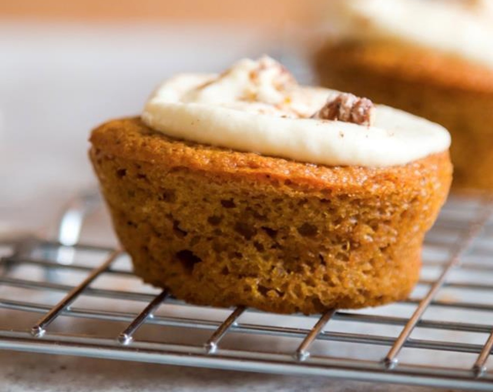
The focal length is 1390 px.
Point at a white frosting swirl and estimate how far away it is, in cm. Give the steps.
Position in the image: (284, 119)
Edges: (151, 96), (447, 148)
Span in the image = √((447 − 151)² + (148 − 96)²) = 301 px
Physical span ≈ 5.8 cm
Depth = focal length × physical span / span in the image = 1390 × 5.8 / 301 = 26.8 cm
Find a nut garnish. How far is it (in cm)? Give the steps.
Position in the image: (348, 110)
Edges: (313, 114), (374, 111)
Span in the image = √((374 − 313)² + (114 − 111)²) = 61 px
Physical span ≈ 1.2 cm
Depth = focal length × physical span / span in the image = 1390 × 1.2 / 61 = 27.3 cm
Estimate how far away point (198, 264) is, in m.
0.27
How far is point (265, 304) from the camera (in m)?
0.27
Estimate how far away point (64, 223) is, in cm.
34.6
